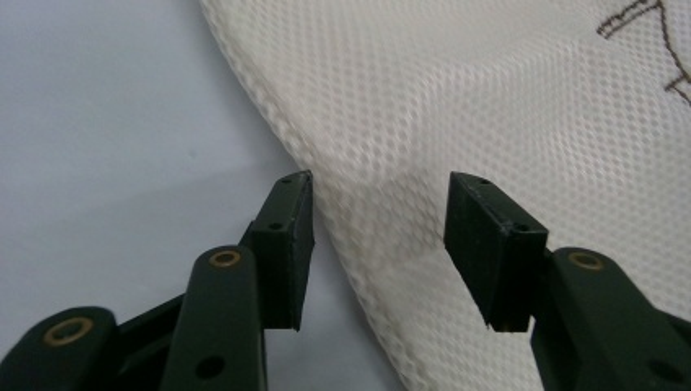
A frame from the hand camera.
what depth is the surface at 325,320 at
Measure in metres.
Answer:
0.117 metres.
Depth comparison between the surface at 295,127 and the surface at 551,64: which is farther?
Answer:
The surface at 551,64.
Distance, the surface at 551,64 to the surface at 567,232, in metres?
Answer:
0.083 metres.
